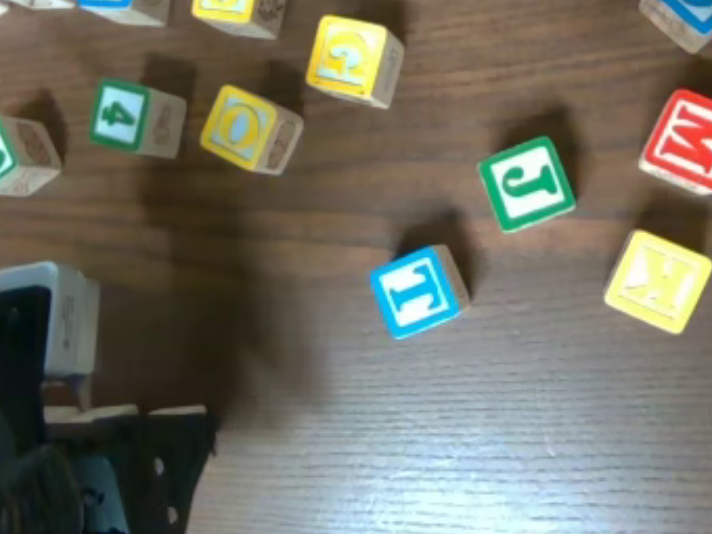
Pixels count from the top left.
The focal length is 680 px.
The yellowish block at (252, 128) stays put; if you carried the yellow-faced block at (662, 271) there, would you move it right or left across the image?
Left.
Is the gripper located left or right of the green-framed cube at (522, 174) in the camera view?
Left.
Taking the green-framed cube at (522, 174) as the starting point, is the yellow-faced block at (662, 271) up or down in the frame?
Down.
